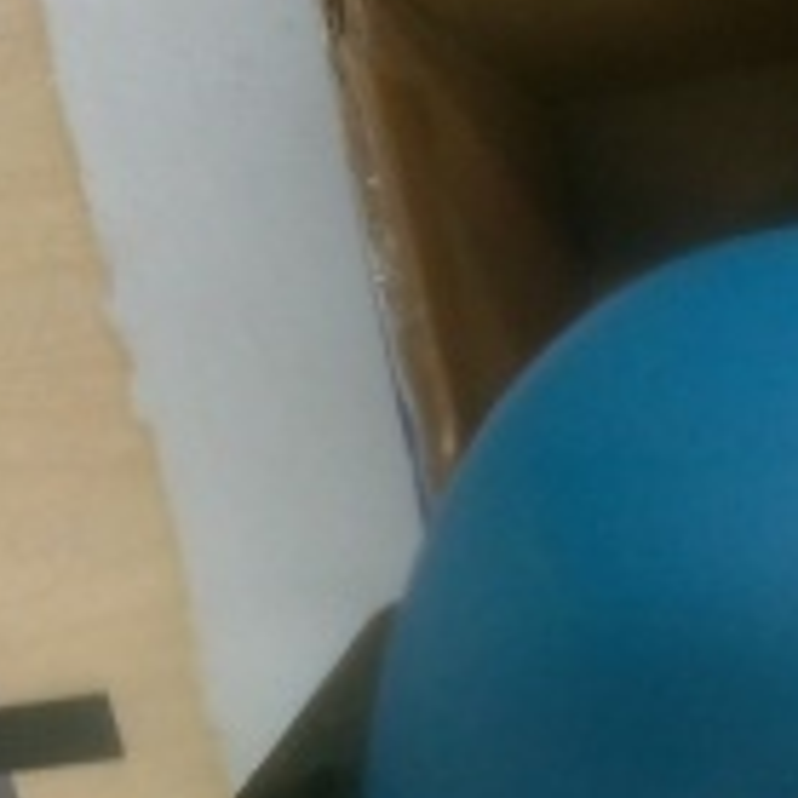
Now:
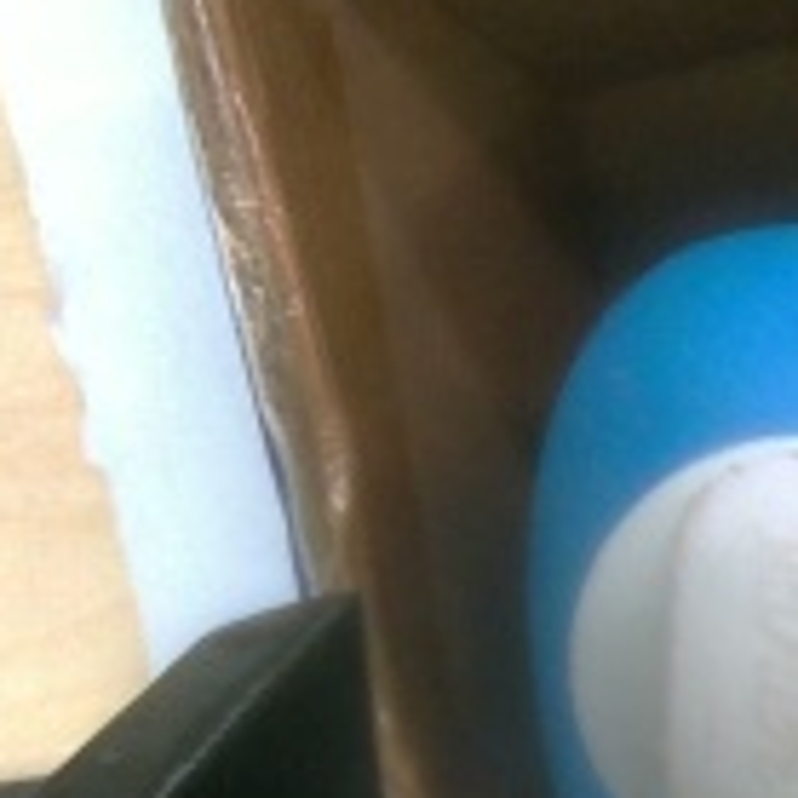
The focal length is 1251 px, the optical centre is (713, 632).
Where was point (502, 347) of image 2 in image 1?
[523, 325]
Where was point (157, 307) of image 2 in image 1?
[195, 279]
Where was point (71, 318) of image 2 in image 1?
[120, 289]
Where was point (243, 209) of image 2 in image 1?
[375, 238]
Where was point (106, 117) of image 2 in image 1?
[149, 112]
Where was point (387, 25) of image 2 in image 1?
[446, 81]
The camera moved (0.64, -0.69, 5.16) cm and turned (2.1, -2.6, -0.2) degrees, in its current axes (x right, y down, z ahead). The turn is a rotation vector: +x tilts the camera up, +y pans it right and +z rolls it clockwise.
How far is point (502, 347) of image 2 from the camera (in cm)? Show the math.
In image 1: (523, 325)
Lens distortion: small
With the camera's turn undone = (523, 325) rotated by (-2.1, 2.6, 0.2) degrees = (583, 374)
Parallax in x = 583 − 502 = 81 px
Pixels from centre = 583 − 713 = -130 px
Depth = (focal length × move right − pixels from centre × move ahead) / parallax = (1251 × 0.64 − (-130) × 5.16) / 81 = (800.64 − (-670.8)) / 81 = 1471.44 / 81 = 18.2 cm
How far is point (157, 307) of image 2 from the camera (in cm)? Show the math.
In image 1: (195, 279)
Lens distortion: small
With the camera's turn undone = (195, 279) rotated by (-2.1, 2.6, 0.2) degrees = (266, 332)
Parallax in x = 266 − 157 = 109 px
Pixels from centre = 266 − 713 = -447 px
Depth = (focal length × move right − pixels from centre × move ahead) / parallax = (1251 × 0.64 − (-447) × 5.16) / 109 = (800.64 − (-2306.52)) / 109 = 3107.16 / 109 = 28.5 cm
